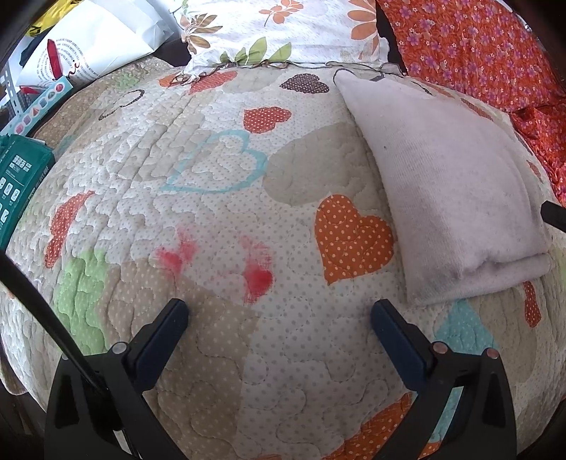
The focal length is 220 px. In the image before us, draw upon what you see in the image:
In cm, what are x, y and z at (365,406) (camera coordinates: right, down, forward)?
(4.2, 8.4, 7.8)

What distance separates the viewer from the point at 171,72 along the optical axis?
1.180 feet

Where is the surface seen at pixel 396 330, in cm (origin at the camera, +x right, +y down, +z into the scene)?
(5.1, 4.1, 7.9)

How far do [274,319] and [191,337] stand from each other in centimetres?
4.5

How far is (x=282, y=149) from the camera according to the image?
18.4 cm

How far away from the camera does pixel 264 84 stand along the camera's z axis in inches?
10.53

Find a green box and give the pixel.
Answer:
(17, 176)

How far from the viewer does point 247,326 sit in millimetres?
102

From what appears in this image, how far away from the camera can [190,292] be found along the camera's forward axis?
0.112 metres

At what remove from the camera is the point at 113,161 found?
178mm

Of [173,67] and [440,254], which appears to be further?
[173,67]

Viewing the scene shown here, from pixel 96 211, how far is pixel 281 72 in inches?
13.24

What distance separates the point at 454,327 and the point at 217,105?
332 millimetres

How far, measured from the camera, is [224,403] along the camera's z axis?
0.262ft

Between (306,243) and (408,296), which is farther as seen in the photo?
(306,243)

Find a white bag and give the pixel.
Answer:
(88,46)

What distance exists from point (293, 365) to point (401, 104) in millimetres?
196

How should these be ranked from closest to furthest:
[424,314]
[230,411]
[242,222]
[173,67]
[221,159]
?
1. [230,411]
2. [424,314]
3. [242,222]
4. [221,159]
5. [173,67]

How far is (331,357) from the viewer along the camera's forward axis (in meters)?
0.094
